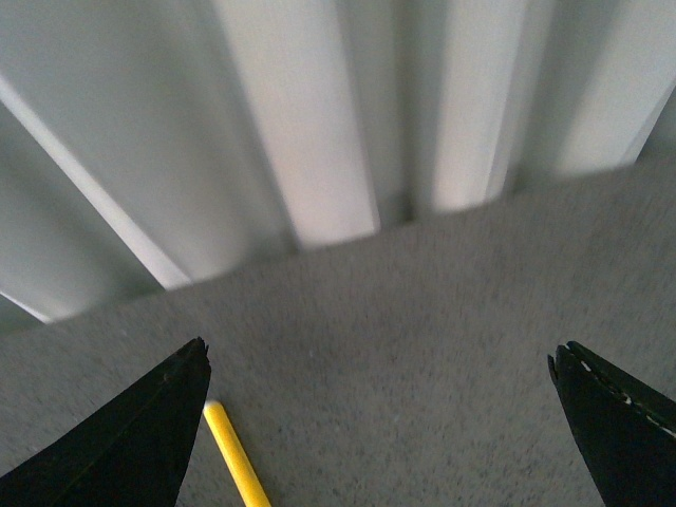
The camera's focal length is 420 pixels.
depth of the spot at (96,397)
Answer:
Roughly 41.1 centimeters.
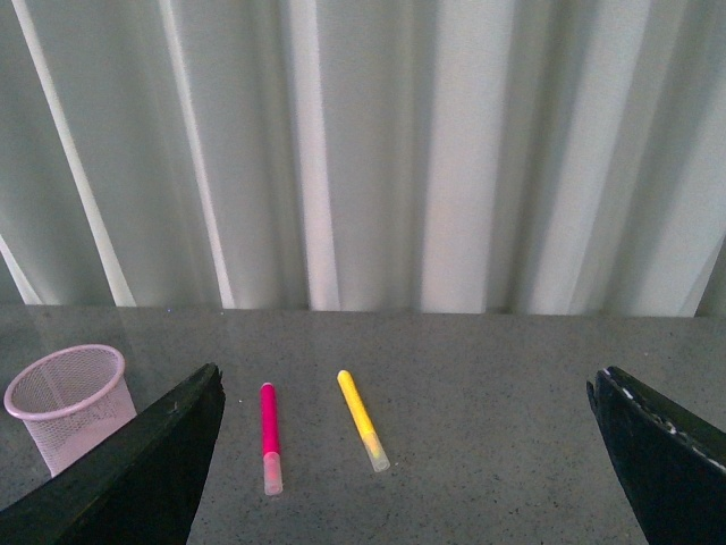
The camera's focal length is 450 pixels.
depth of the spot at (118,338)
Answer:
Roughly 60.6 centimeters.
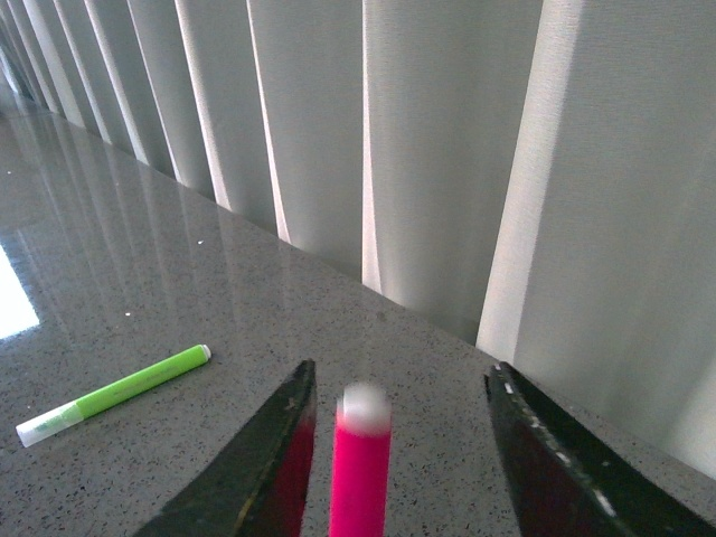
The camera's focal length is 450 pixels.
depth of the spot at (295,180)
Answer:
Roughly 46.4 centimeters.
